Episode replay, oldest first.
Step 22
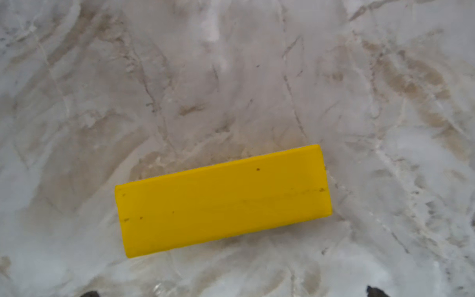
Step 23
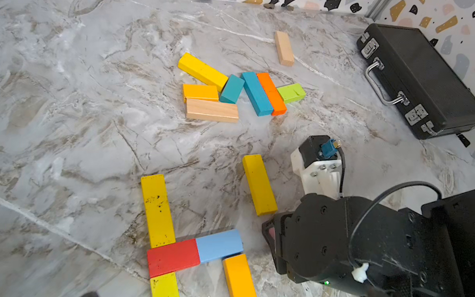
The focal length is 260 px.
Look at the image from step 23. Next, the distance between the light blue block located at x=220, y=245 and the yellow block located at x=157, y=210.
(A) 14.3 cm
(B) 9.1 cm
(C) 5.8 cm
(B) 9.1 cm
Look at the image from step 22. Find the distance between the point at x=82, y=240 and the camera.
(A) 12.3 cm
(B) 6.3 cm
(A) 12.3 cm
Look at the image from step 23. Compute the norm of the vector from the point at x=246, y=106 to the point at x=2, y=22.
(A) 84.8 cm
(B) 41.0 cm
(B) 41.0 cm
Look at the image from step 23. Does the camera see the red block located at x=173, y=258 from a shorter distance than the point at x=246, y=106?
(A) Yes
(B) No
(A) Yes
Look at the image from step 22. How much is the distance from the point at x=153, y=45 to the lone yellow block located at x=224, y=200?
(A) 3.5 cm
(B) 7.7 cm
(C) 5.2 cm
(B) 7.7 cm
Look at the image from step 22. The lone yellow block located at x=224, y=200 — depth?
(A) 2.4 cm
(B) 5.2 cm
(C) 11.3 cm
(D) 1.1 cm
(C) 11.3 cm
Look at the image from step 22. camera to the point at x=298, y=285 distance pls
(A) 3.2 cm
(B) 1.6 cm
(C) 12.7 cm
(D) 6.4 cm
(C) 12.7 cm
